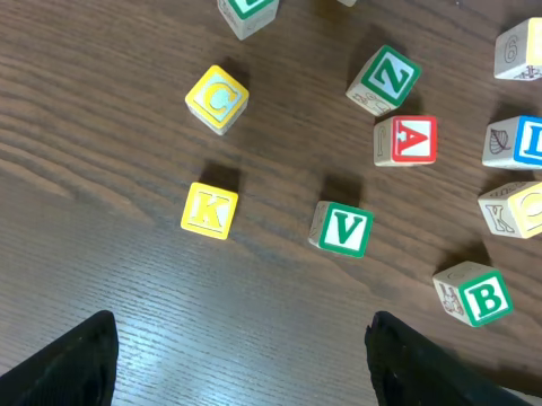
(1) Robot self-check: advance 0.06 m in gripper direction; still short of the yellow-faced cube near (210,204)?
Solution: yep
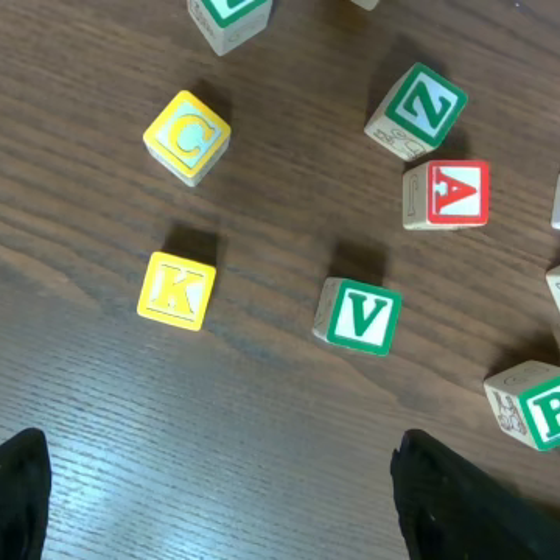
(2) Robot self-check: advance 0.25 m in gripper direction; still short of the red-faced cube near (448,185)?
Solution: nope
